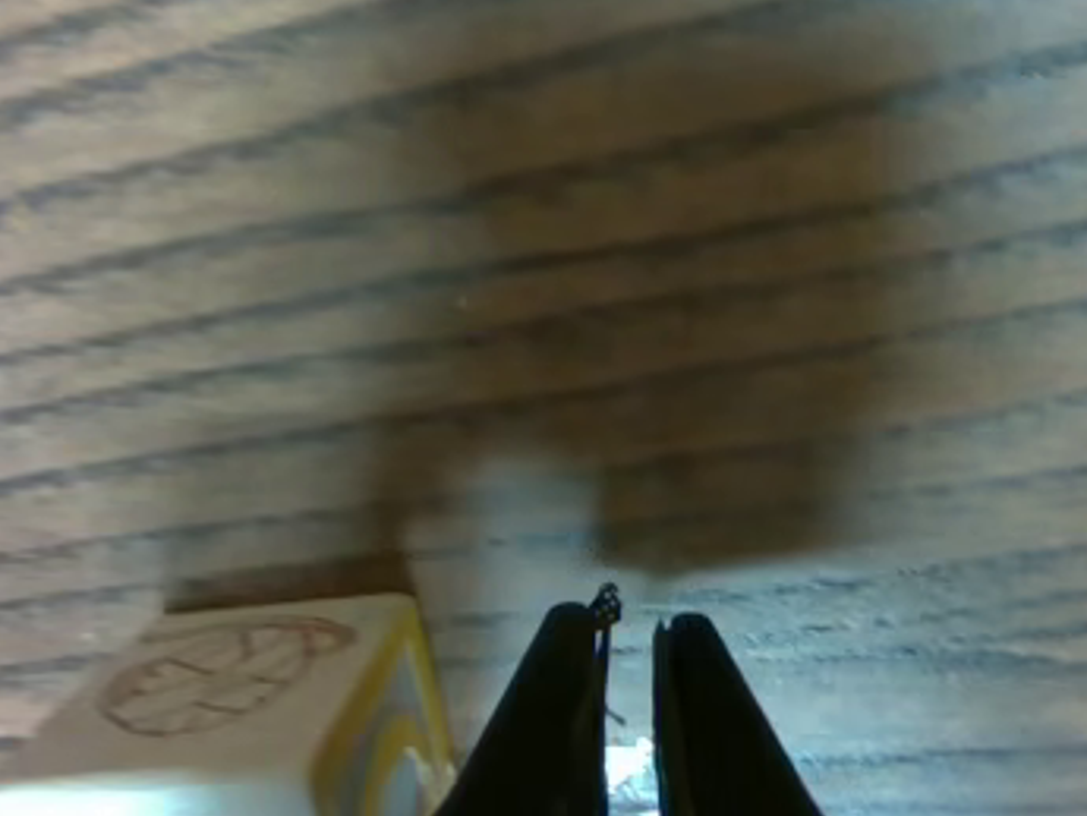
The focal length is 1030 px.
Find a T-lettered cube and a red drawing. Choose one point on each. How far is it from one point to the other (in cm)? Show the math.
T-lettered cube: pixel (250, 745), depth ≈ 8.9 cm
Red drawing: pixel (222, 669), depth ≈ 10.2 cm
Offset across the image ≈ 0.8 cm
Depth offset = 10.2 - 8.9 = 1.3 cm
Distance = √(offset across the image² + depth offset²) = √(0.8² + 1.3²) = 1.5 cm
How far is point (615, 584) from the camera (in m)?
0.110
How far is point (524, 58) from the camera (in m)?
0.099
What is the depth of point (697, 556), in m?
0.108
